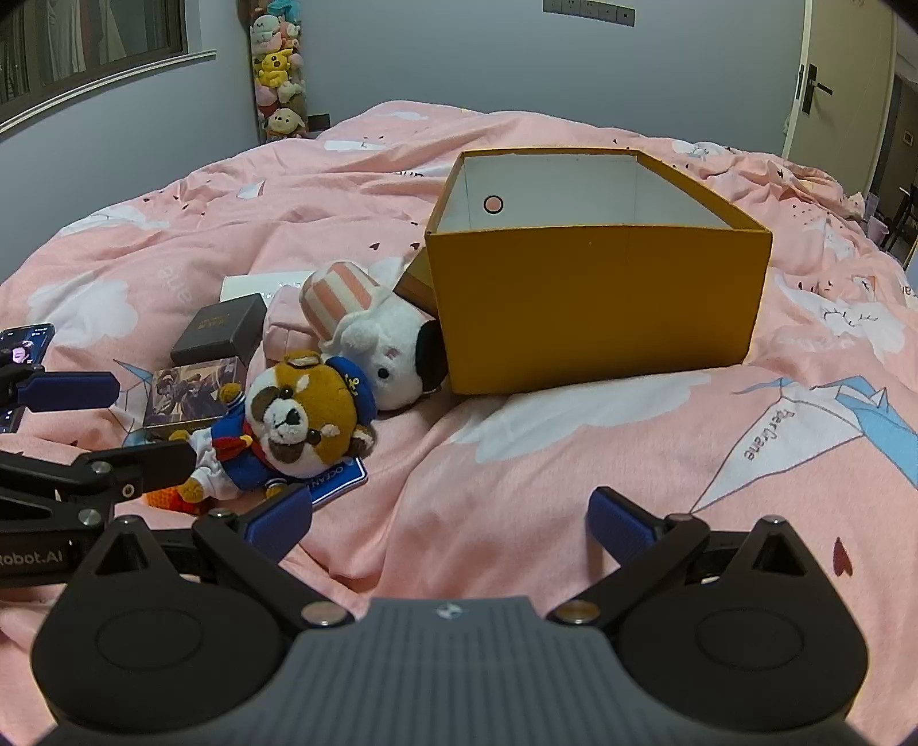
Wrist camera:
* **true width of the pink striped hat located at (339, 291):** 52 millimeters
* **the box located at (575, 265) vs the pink striped hat located at (339, 291) farther:** the pink striped hat
